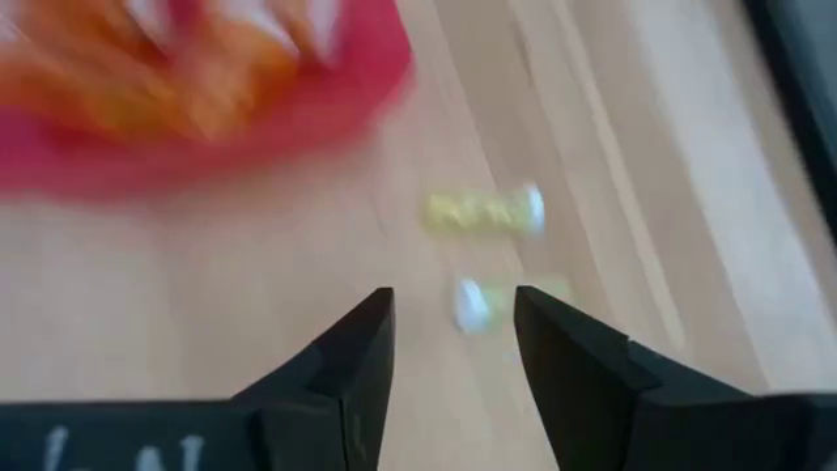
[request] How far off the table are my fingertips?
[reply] 12.8 cm
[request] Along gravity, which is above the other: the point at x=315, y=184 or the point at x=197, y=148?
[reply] the point at x=197, y=148
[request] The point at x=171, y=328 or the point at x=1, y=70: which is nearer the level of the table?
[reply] the point at x=171, y=328
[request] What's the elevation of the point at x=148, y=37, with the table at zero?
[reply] 3.8 cm
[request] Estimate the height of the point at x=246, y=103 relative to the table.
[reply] 3.6 cm
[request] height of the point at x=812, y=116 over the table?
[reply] 1.6 cm
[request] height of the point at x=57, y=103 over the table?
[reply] 4.0 cm
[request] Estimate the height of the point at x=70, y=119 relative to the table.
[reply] 3.4 cm
